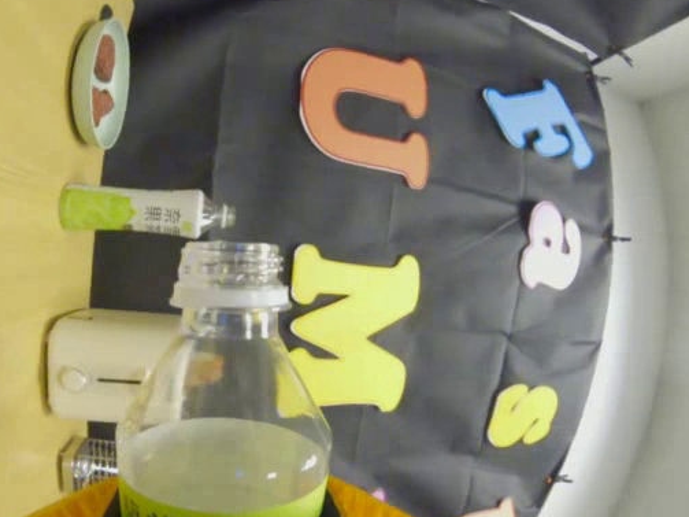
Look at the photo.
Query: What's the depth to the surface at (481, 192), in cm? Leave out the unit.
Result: 98.0
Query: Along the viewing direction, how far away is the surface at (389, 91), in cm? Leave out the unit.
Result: 87.2
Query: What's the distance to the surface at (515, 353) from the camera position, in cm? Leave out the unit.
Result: 101.5
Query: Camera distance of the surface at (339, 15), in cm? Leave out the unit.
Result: 80.8
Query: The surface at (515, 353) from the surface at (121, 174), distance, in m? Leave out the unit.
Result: 0.970
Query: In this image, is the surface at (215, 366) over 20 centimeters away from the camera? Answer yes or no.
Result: No
